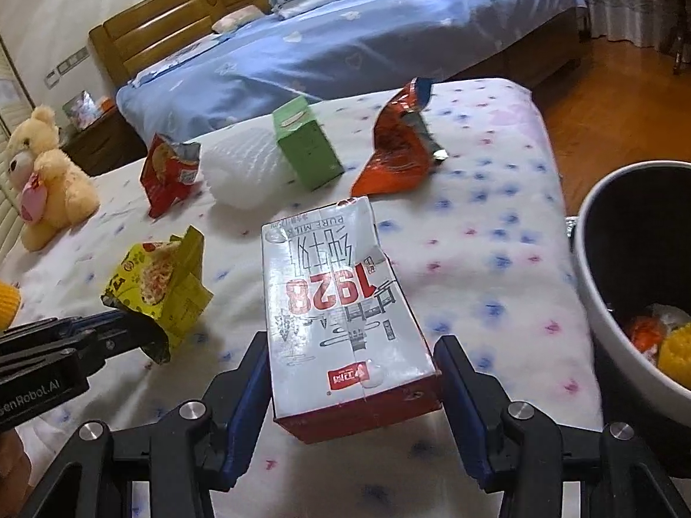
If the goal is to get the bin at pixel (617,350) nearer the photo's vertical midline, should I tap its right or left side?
right

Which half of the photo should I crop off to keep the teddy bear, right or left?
right

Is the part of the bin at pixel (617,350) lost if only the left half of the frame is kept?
yes

